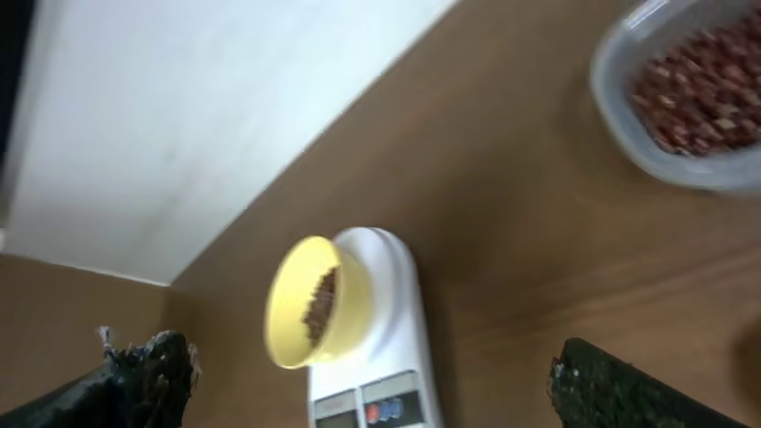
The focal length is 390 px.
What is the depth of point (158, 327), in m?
0.985
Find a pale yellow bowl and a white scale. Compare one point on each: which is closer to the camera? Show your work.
Pale yellow bowl: at (315, 256), depth ≈ 39.1 cm
White scale: at (371, 388), depth ≈ 33.3 cm
Depths: 33.3 < 39.1
Closer to the camera: white scale
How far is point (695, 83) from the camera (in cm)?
20.3
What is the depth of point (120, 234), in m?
0.858
